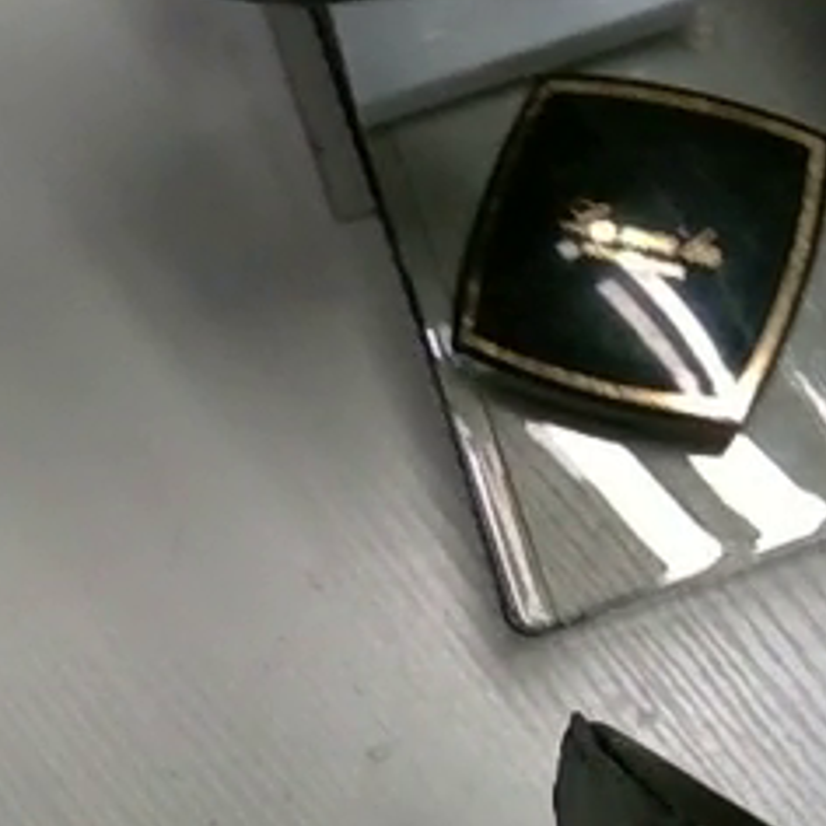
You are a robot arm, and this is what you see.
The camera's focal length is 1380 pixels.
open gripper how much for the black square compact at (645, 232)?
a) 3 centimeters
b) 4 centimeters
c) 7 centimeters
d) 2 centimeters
c
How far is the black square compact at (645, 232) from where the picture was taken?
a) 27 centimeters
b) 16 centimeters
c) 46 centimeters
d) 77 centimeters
a
